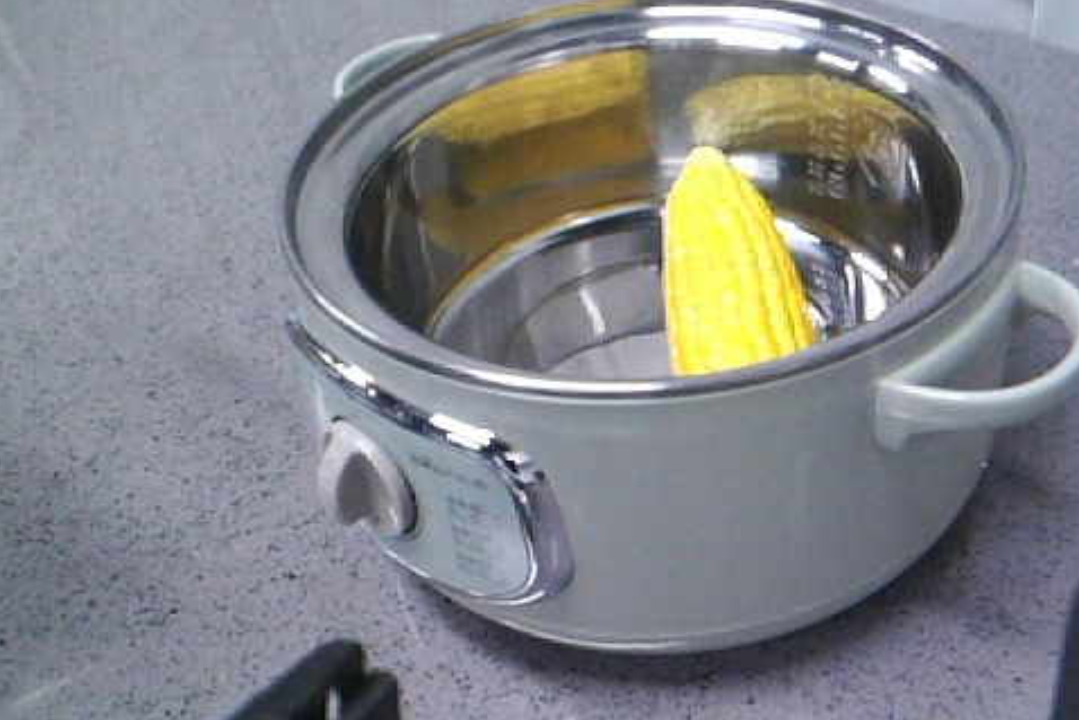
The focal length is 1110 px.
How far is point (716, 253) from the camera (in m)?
0.390
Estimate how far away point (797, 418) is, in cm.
29.2
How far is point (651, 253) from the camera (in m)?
0.473
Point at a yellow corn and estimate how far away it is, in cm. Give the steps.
Pixel: (721, 271)
Edge pixels: (662, 267), (789, 246)
Span in the image = sqrt((789 - 662)^2 + (267 - 246)^2) = 129 px
Physical span: about 4.7 cm
Distance = focal length * physical span / span in the image = 1110 * 4.7 / 129 = 40.4 cm
